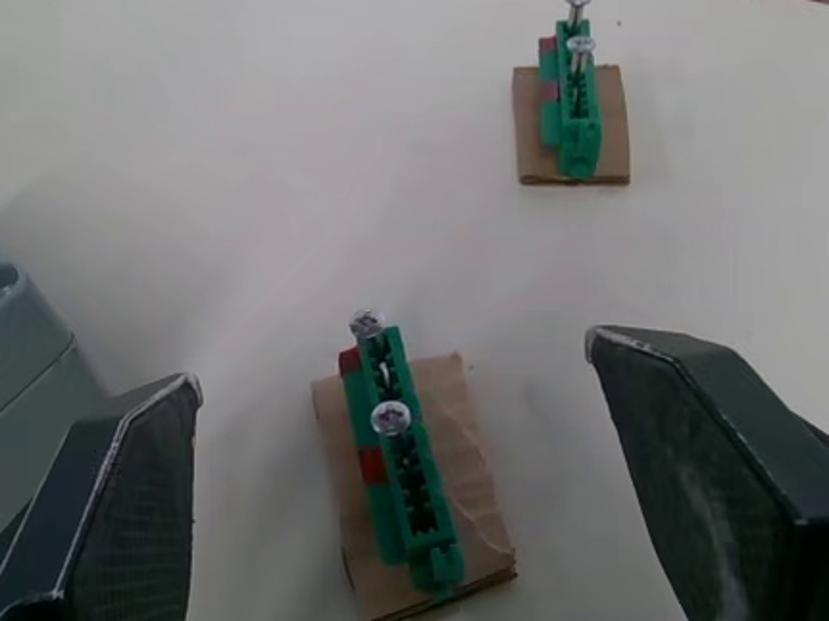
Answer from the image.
Prompt: open gripper how much for the green screw block near (416,533)?
Response: Close to 12 mm.

Prompt: From end to end, how long is the green screw block near (416,533)?
Response: I'd say 44 mm.

